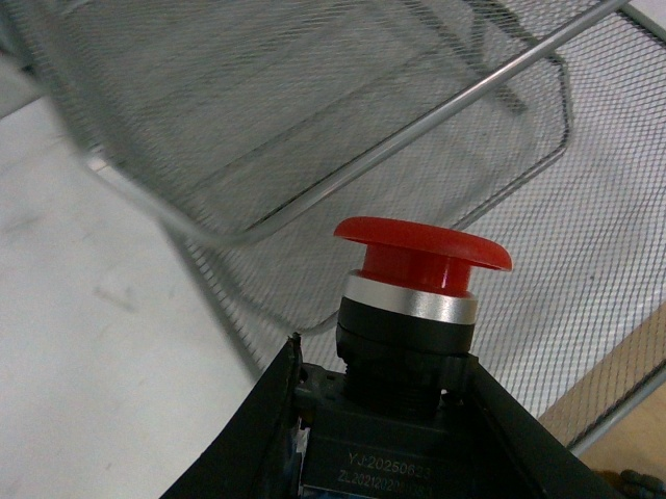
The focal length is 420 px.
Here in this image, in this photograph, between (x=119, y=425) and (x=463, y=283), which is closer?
(x=463, y=283)

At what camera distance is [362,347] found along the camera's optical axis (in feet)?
0.270

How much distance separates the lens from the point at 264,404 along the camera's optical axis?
7.8 cm

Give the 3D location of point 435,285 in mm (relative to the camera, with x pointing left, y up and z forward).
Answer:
(-20, -6, 82)

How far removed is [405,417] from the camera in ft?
0.260

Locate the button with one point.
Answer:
(420, 250)

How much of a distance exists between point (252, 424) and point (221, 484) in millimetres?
13

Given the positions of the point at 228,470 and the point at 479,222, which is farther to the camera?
the point at 479,222

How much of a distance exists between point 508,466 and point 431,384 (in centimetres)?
1.8

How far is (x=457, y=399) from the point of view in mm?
89

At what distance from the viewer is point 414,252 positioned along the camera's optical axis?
0.270ft

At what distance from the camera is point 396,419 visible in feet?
0.256

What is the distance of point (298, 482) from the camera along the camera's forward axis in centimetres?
8.6

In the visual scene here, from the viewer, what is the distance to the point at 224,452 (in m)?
0.067

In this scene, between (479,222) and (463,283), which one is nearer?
(463,283)

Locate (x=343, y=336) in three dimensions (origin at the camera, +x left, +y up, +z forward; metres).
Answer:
(-0.002, -0.017, 0.087)
